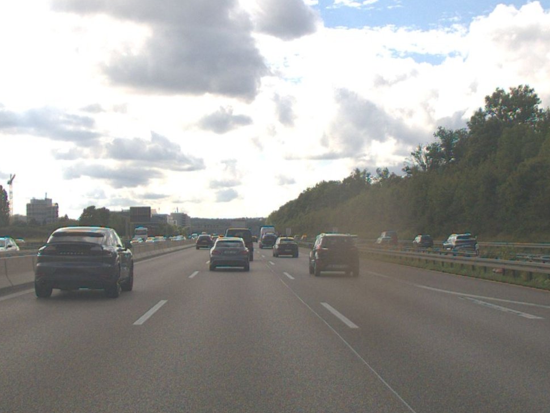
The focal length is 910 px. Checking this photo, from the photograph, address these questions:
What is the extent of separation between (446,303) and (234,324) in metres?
7.43

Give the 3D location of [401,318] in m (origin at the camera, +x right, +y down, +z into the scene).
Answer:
(2.38, 2.01, 17.27)

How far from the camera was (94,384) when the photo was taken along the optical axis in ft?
30.1

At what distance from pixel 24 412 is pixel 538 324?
11053mm

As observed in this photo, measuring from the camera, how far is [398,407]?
26.9 ft

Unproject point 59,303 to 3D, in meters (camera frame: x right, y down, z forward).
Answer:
(-4.76, 2.03, 20.07)

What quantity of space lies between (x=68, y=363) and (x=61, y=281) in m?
9.30

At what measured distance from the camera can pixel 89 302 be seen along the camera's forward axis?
2051 centimetres

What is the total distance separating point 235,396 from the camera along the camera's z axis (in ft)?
28.2

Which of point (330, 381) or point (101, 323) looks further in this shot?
point (101, 323)

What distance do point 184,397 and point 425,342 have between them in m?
5.70

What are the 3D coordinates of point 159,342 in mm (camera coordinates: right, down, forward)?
(-1627, 1829, 12787)

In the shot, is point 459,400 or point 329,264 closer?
point 459,400

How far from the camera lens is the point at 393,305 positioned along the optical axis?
20487 millimetres

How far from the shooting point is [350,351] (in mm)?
12065

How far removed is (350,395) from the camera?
8778mm

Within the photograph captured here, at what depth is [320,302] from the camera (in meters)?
21.3

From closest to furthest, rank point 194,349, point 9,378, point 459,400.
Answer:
point 459,400, point 9,378, point 194,349

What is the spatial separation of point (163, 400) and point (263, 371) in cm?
205

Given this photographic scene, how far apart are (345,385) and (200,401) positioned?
178 cm

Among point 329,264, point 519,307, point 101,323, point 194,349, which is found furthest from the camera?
point 329,264

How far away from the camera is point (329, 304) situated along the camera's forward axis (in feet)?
67.5

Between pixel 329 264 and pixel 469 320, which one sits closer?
pixel 469 320
